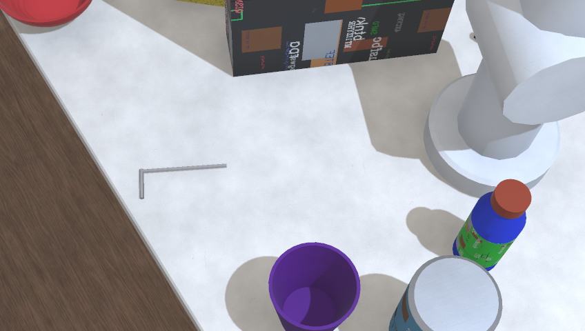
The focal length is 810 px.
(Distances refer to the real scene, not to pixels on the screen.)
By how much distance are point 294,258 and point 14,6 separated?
0.42m

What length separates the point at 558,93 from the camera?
2.096 ft

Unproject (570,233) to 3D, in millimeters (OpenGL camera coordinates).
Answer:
(267, -65, -777)

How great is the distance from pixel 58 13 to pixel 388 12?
35.2 cm

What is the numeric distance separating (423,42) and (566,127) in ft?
0.56

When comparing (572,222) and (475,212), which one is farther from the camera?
(572,222)

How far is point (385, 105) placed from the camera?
835 millimetres

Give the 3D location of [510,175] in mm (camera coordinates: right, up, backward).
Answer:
(206, -9, -764)

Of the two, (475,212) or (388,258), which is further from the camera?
(388,258)

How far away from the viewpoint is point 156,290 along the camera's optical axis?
1668 millimetres

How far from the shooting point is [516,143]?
74.6cm

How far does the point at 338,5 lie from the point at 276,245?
0.768 feet

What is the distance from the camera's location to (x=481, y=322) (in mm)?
618

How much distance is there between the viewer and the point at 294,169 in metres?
0.80

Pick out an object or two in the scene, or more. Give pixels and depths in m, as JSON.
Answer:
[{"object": "cup", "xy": [314, 287], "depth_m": 0.736}, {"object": "bottle", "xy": [494, 224], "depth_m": 0.671}, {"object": "hex key", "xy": [170, 169], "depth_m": 0.786}]

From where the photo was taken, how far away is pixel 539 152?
2.549ft

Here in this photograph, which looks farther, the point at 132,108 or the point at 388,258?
the point at 132,108

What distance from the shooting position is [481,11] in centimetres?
65.9
